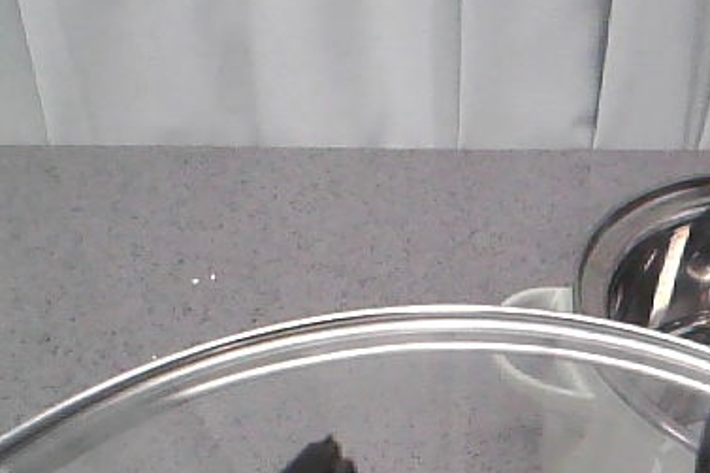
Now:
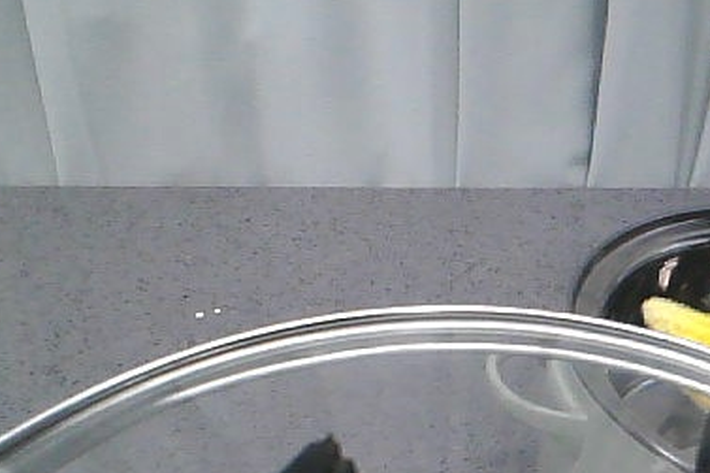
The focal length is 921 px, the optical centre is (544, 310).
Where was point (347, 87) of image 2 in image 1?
[345, 43]
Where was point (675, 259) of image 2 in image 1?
[686, 226]
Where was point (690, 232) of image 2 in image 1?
[702, 199]
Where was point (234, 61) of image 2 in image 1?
[228, 15]
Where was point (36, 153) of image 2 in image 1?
[25, 111]
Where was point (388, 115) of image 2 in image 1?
[388, 73]
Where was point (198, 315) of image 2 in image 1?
[194, 281]
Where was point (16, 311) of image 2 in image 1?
[6, 276]
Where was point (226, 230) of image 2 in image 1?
[222, 192]
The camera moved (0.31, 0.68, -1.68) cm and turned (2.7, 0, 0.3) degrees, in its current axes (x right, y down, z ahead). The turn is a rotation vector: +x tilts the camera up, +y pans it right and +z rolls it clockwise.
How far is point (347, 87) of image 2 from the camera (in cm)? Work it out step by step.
Match in image 1: (345, 43)
Lens distortion: small
Corrected for the turn = (345, 43) rotated by (-2.7, 0, -0.3) degrees = (346, 90)
Parallax in y = 90 - 87 = 3 px, too small to triangulate
Depth by eye ~ 74.0 cm
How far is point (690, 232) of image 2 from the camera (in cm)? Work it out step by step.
Match in image 1: (702, 199)
Lens distortion: small
Corrected for the turn = (702, 199) rotated by (-2.7, 0, -0.3) degrees = (701, 242)
Parallax in x = 701 - 690 = 11 px
Pixels from centre = 701 - 544 = 157 px
Depth = (focal length * move right - pixels from centre * move ahead) / parallax = (921 * 0.31 - 157 * (-1.68)) / 11 = (285.51 - (-263.76)) / 11 = 549.27 / 11 = 49.9 cm
